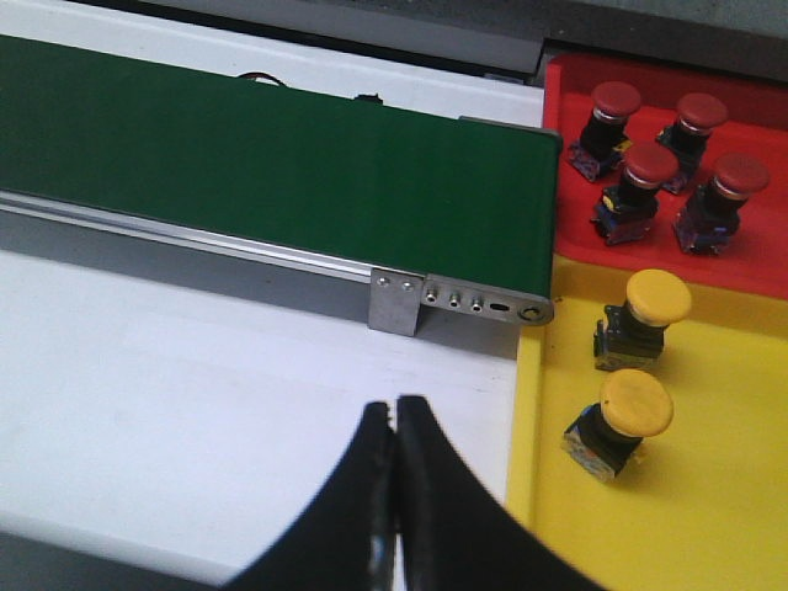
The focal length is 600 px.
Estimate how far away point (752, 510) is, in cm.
36.7
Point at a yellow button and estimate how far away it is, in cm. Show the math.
Location: (635, 403)
Opposite edges: (600, 403), (671, 403)
Span in pixels = 671 - 600 = 71 px
Actual span: about 3.7 cm
Depth = focal length * actual span / span in pixels = 600 * 3.7 / 71 = 31.3 cm
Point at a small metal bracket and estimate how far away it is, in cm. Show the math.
Location: (395, 289)
Opposite edges: (370, 298), (419, 306)
Span in pixels = sqrt((419 - 370)^2 + (306 - 298)^2) = 50 px
Actual span: about 3.2 cm
Depth = focal length * actual span / span in pixels = 600 * 3.2 / 50 = 38.4 cm
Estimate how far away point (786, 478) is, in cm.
37.9
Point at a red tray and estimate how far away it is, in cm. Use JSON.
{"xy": [754, 265], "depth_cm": 47.8}
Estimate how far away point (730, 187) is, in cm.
42.6
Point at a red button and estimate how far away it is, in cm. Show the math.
Location: (617, 99)
Opposite edges: (592, 99), (640, 99)
Span in pixels = 640 - 592 = 48 px
Actual span: about 3.5 cm
Depth = focal length * actual span / span in pixels = 600 * 3.5 / 48 = 43.8 cm
